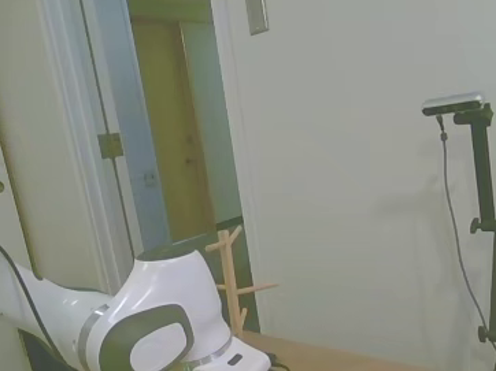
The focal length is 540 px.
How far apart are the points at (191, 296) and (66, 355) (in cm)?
15.6
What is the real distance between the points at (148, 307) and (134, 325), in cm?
2.9
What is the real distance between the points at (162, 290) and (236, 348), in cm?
13.1
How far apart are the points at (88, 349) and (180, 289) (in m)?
0.115
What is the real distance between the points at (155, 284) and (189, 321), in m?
0.057
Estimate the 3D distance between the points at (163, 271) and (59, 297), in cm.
13.4
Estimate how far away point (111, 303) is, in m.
0.592
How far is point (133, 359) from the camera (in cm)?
55.9
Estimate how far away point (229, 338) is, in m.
0.671
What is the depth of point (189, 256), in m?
0.620
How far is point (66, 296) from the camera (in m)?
0.635
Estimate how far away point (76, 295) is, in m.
0.643
